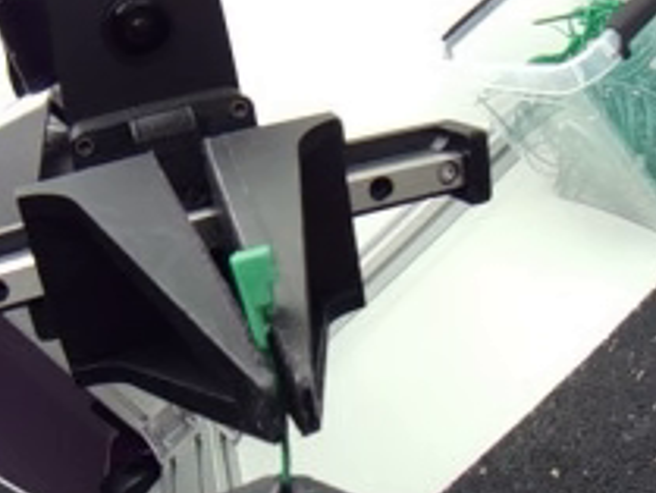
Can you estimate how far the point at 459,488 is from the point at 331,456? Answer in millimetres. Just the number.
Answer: 181
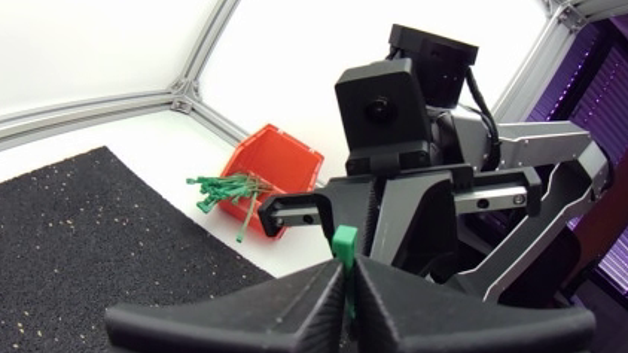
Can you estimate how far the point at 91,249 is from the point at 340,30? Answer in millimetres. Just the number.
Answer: 670
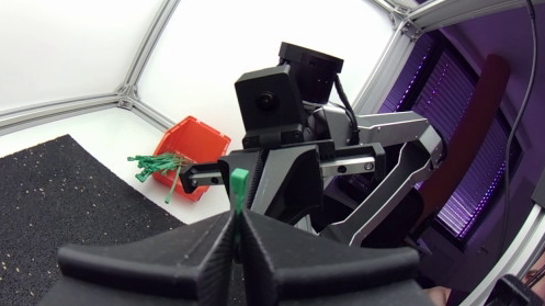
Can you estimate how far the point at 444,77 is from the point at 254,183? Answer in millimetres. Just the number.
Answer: 3000
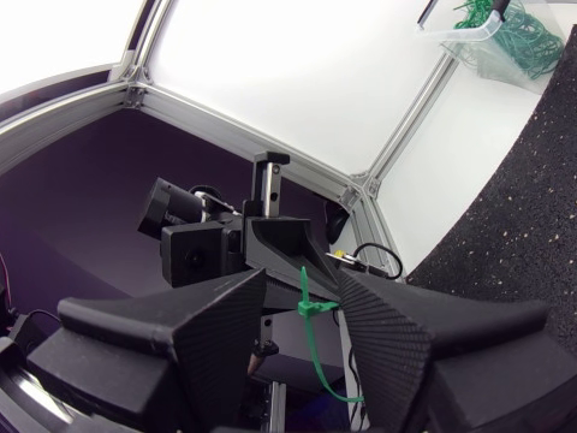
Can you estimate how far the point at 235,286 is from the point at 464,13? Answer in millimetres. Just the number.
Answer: 685
